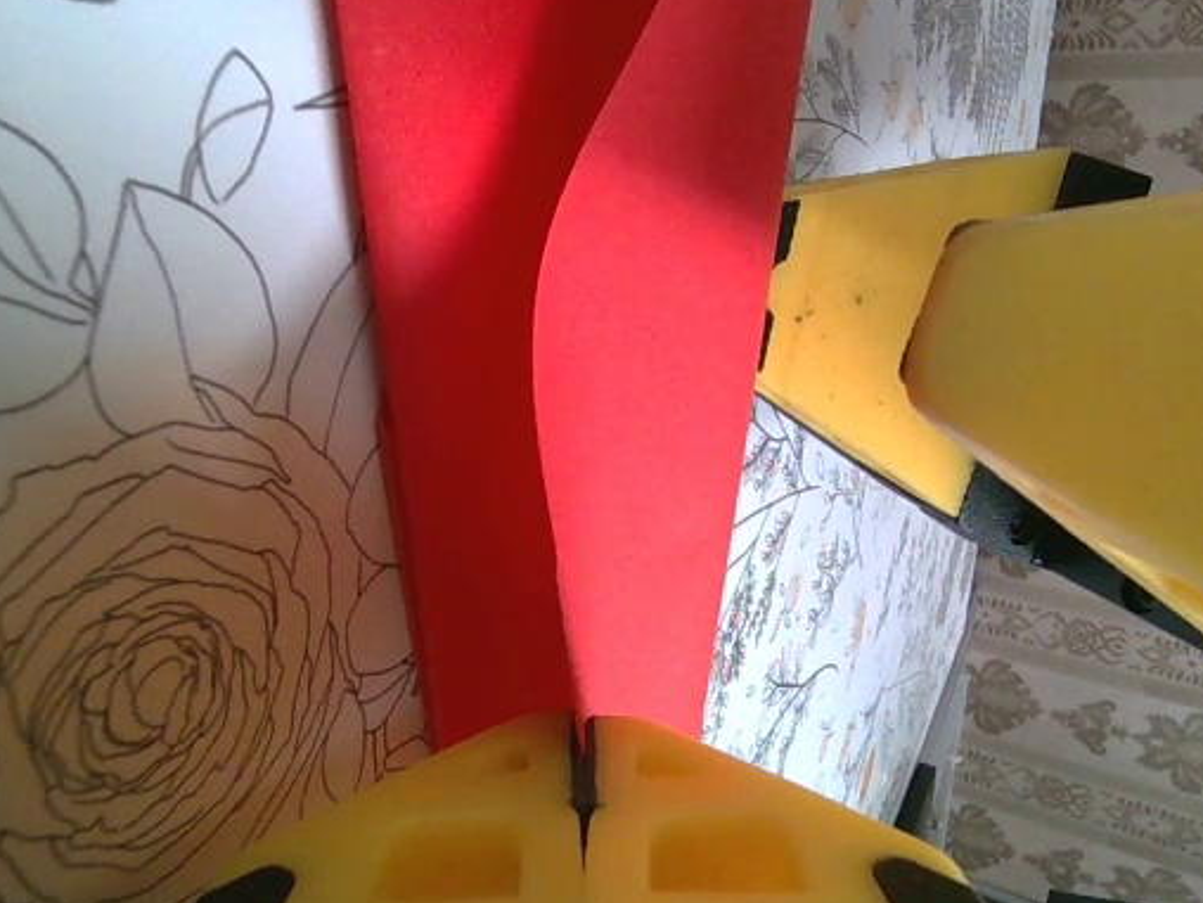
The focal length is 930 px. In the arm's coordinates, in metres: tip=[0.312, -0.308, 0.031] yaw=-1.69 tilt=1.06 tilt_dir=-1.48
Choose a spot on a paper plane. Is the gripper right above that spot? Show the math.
Paper plane: pixel (557, 328)
Going straight down, the gripper lands at: (459, 719)
Error right in the image ≈ 0.010 m
Error up in the image ≈ 0.041 m
Image right, in the arm's axes = (cos(yaw), sin(yaw)) = (cos(-1.69), sin(-1.69)) = (-0.119, -0.993)
Image up, in the arm's axes = (-sin(yaw), cos(yaw)) = (0.993, -0.119)
Move = error right × image right + error up × image up = 0.010 × (-0.119, -0.993) + 0.041 × (0.993, -0.119) = (0.040, -0.015) m
New position = tip + move = (0.312, -0.308) + (0.040, -0.015) = (0.352, -0.323) m
Distance to move = √(0.040² + (-0.015)²) = 0.043 m
Lined up (within 0.02 m)? 0.043 ≥ 0.02, so no
